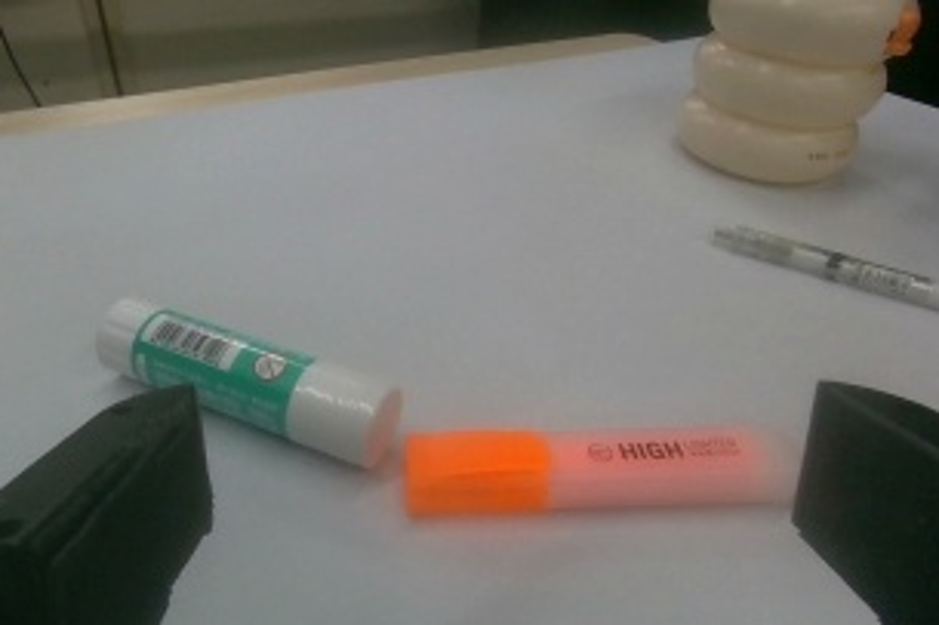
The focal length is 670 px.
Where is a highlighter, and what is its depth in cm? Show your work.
Location: (478, 472)
Opposite edges: (601, 433), (602, 506)
Size in pixels = sqrt((602 - 601)**2 + (506 - 433)**2) = 73 px
Real size ~ 2.1 cm
Distance from the camera = focal length * real size / size in pixels = 670 * 2.1 / 73 = 19.3 cm
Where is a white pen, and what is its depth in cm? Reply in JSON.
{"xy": [746, 241], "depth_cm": 31.6}
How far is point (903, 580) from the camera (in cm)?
7.4
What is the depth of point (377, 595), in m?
0.168
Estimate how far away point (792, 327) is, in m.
0.271
